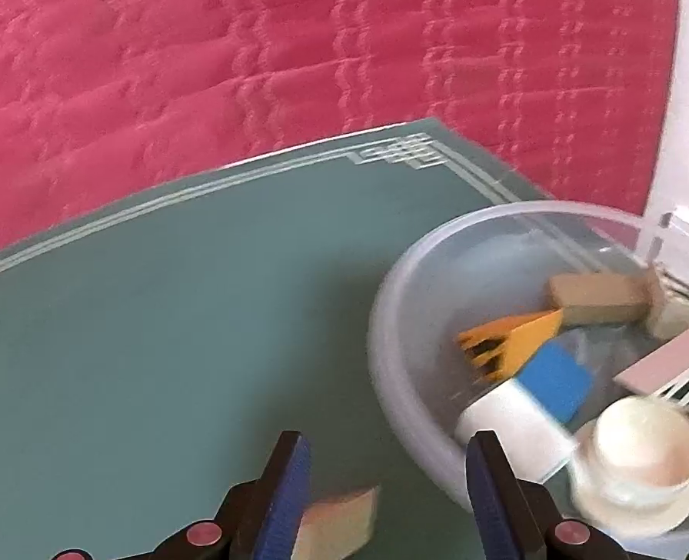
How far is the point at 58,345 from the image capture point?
10.44 inches

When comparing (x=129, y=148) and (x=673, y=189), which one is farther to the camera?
(x=673, y=189)

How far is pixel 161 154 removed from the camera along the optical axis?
0.415m

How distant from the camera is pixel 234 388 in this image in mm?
229

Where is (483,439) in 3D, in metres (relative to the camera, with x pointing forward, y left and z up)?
(0.101, -0.032, -0.037)

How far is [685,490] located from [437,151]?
35.1cm

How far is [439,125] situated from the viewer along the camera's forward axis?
0.467 meters

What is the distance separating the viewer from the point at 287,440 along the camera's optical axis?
0.348 ft

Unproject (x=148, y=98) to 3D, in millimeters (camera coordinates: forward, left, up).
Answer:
(384, 180, 167)

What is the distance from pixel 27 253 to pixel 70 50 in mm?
182

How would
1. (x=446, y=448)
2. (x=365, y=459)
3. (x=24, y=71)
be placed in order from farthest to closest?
1. (x=24, y=71)
2. (x=365, y=459)
3. (x=446, y=448)

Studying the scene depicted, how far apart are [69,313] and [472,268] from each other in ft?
0.870

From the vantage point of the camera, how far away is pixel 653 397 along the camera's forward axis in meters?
0.165

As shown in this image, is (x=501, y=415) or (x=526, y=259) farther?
(x=526, y=259)

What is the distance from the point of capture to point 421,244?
247 millimetres

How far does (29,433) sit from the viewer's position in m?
0.213

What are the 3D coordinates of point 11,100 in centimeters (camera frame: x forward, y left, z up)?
(32.5, 30.0, 16.5)

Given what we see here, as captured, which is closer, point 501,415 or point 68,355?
point 501,415

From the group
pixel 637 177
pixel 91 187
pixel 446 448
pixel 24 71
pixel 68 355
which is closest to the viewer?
pixel 446 448

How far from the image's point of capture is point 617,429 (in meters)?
0.160

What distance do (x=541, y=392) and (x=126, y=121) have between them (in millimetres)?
399

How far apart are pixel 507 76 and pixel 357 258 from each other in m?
0.357

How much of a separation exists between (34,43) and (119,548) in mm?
392
